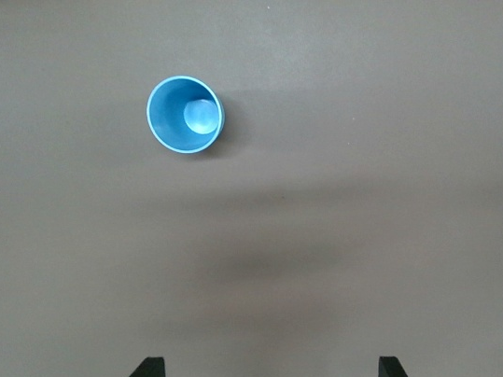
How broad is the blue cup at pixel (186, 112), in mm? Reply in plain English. In reality, the blue cup at pixel (186, 112) is 89 mm wide.
